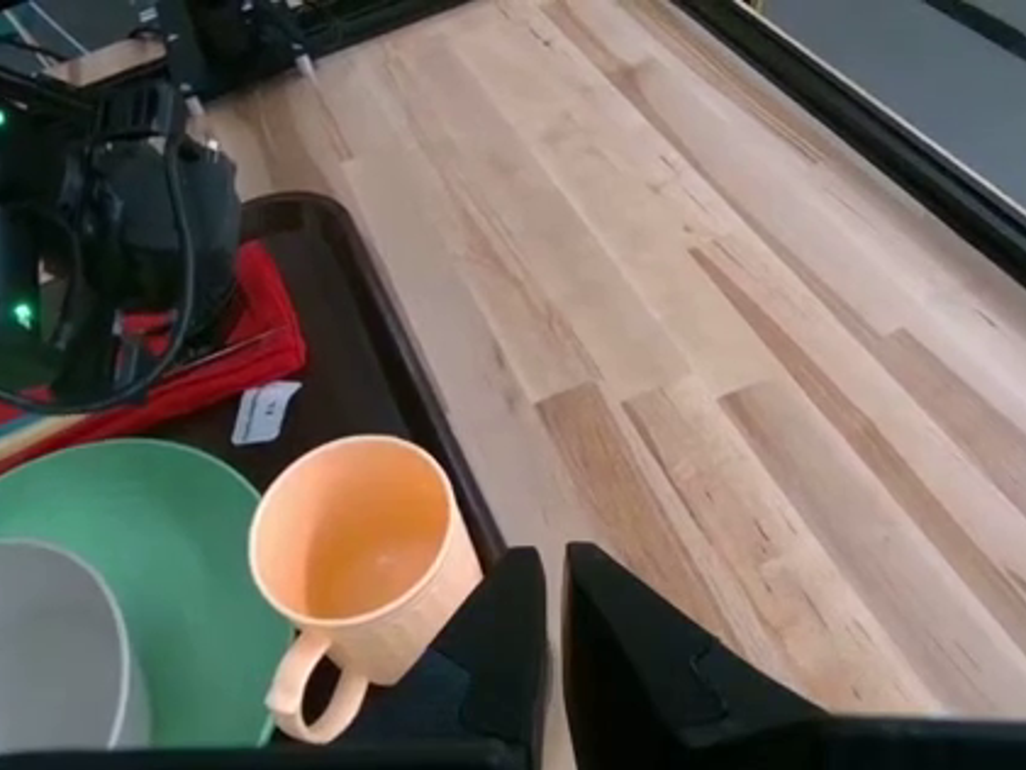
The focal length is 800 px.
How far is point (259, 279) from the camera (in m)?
0.531
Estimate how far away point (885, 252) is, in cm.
47.2
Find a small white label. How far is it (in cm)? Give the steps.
Position in the image: (264, 403)
Opposite edges: (247, 444), (275, 382)
Apparent size = sqrt((275 - 247)**2 + (444 - 382)**2) = 68 px
Real size ~ 4.3 cm
Depth = focal length * real size / apparent size = 800 * 4.3 / 68 = 50.6 cm
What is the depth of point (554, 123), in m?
0.607
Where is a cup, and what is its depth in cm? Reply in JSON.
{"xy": [366, 571], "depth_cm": 38.4}
